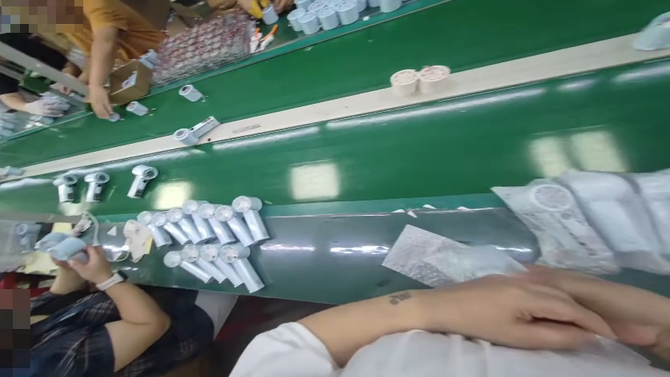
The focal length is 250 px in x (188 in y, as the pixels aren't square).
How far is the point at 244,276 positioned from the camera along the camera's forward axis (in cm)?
57.5

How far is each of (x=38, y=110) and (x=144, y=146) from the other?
0.937 meters

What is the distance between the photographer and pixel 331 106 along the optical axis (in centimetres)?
72.8

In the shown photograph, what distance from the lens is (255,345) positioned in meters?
0.263

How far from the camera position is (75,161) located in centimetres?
92.2

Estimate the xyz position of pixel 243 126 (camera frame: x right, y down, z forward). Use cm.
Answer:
(-29.4, -26.3, 76.3)

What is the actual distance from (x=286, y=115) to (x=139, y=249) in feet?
2.465

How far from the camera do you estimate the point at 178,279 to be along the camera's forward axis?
0.753m

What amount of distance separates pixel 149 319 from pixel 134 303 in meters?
0.071

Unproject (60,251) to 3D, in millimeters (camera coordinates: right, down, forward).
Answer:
(-739, 228, 536)

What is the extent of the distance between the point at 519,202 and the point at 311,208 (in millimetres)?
398

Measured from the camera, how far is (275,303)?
1.388 m

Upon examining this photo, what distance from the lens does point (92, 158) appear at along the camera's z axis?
0.902m

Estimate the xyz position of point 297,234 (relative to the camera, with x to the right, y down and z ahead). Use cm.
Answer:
(-9.9, 15.4, 62.7)

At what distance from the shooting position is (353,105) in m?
0.709

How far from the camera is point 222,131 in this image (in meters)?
0.777

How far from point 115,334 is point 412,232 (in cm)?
78.4
